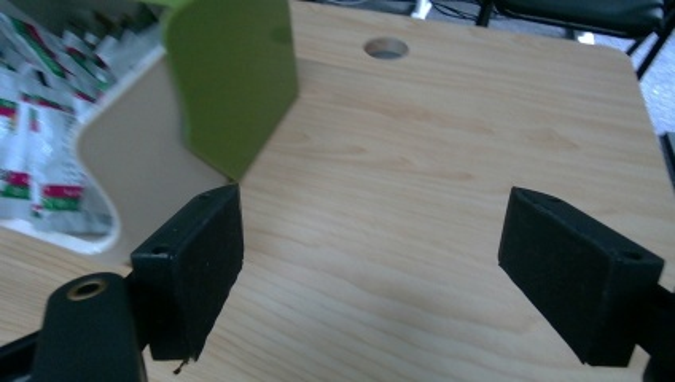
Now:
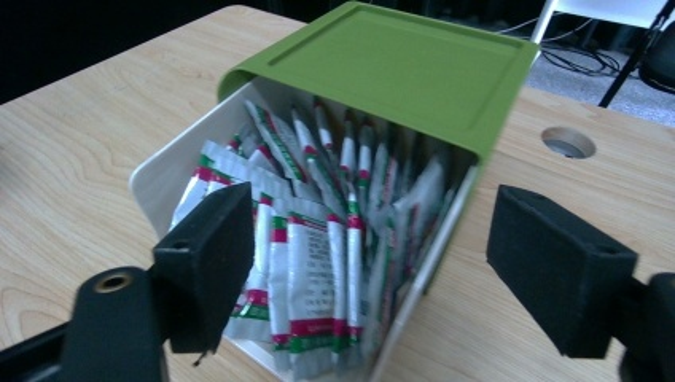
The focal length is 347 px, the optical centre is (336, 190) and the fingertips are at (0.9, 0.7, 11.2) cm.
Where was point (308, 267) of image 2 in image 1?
[64, 144]
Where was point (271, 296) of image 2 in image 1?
[32, 177]
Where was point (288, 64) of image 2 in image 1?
out of view
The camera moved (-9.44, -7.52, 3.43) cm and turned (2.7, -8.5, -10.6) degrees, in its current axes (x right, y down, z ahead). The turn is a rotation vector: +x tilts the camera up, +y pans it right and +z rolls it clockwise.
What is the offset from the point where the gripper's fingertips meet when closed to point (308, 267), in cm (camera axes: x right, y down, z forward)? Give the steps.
In image 1: (64, 144)
Lens distortion: small
With the camera's turn undone = (64, 144) rotated by (-2.7, 8.5, 10.6) degrees = (150, 124)
Parallax in x = 150 − 308 = -158 px
Pixels from centre = 150 − 336 = -186 px
Depth = (focal length × move right − pixels from centre × move ahead) ÷ parallax = (347 × (-9.44) − (-186) × 3.43) ÷ (-158) = (-3275.68 − (-637.98)) ÷ (-158) = -2637.7 ÷ (-158) = 16.7 cm
Right of the camera = (x − centre x) × depth ÷ focal length = (308 − 336) × 16.7 ÷ 347 = -1.3 cm
Down from the camera = (y − centre y) × depth ÷ focal length = (267 − 190) × 16.7 ÷ 347 = 3.7 cm
From the fingertips = (right, down, depth) − fingertips = (-1.3, 3.7, 16.7) − (0.9, 0.7, 11.2) = (-2.2, 3.0, 5.5) cm
Between the fingers? no
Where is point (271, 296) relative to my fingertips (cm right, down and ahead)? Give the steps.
In image 1: (32, 177)
Lens distortion: small
With the camera's turn undone = (32, 177) rotated by (-2.7, 8.5, 10.6) degrees = (119, 149)
Parallax in x = 119 − 271 = -152 px
Pixels from centre = 119 − 336 = -217 px
Depth = (focal length × move right − pixels from centre × move ahead) ÷ parallax = (347 × (-9.44) − (-217) × 3.43) ÷ (-152) = (-3275.68 − (-744.31)) ÷ (-152) = -2531.37 ÷ (-152) = 16.7 cm
Right of the camera = (x − centre x) × depth ÷ focal length = (271 − 336) × 16.7 ÷ 347 = -3.1 cm
Down from the camera = (y − centre y) × depth ÷ focal length = (296 − 190) × 16.7 ÷ 347 = 5.1 cm
From the fingertips = (right, down, depth) − fingertips = (-3.1, 5.1, 16.7) − (0.9, 0.7, 11.2) = (-4.0, 4.4, 5.5) cm
Between the fingers? no
